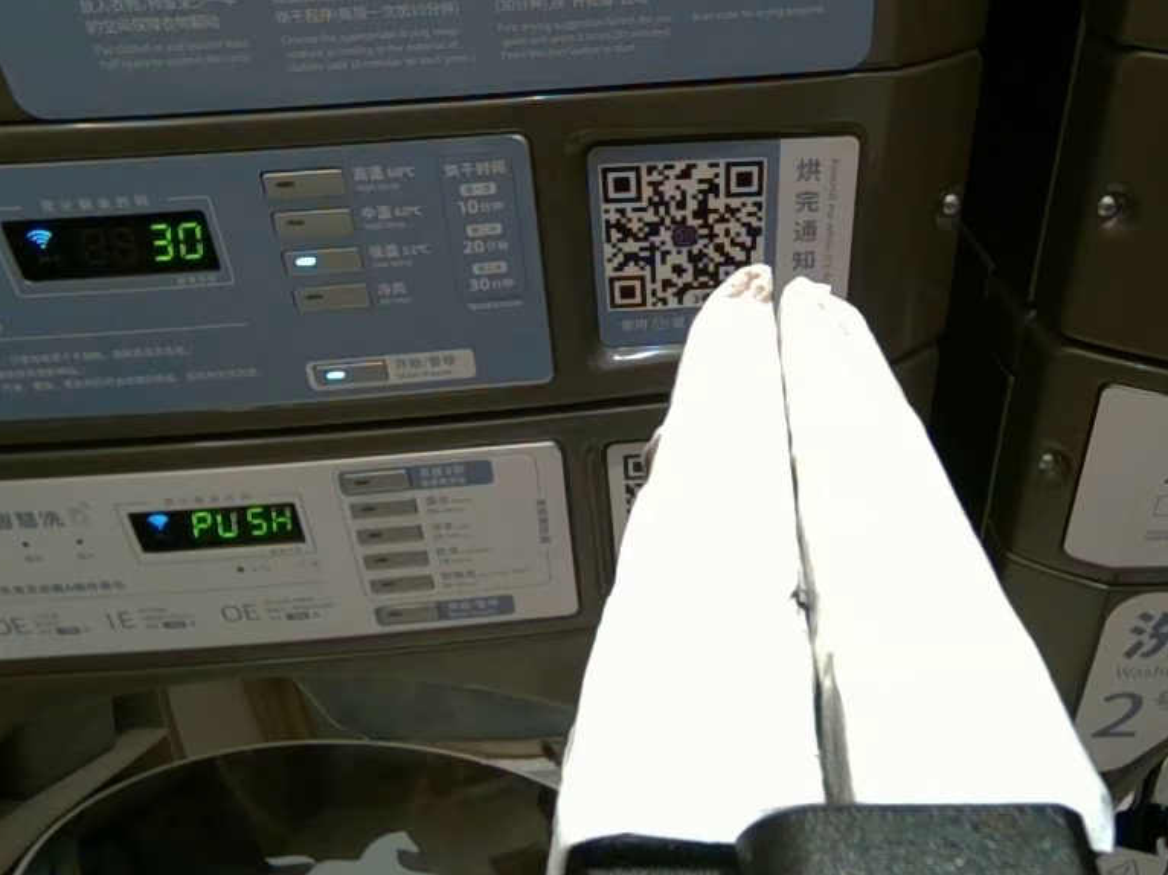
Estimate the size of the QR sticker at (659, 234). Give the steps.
Real size ≈ 6.2 cm
Edges: (603, 236), (764, 232)
Size in pixels = √((764 - 603)² + (236 - 232)²) = 161 px
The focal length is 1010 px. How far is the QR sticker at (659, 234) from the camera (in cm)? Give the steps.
Distance = focal length × real size / size in pixels = 1010 × 6.2 / 161 = 38.9 cm
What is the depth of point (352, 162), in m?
0.347
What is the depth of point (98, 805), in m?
0.562
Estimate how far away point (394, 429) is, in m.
0.412
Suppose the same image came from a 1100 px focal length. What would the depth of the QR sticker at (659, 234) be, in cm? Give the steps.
Distance = focal length × real size / size in pixels = 1100 × 6.2 / 161 = 42.4 cm
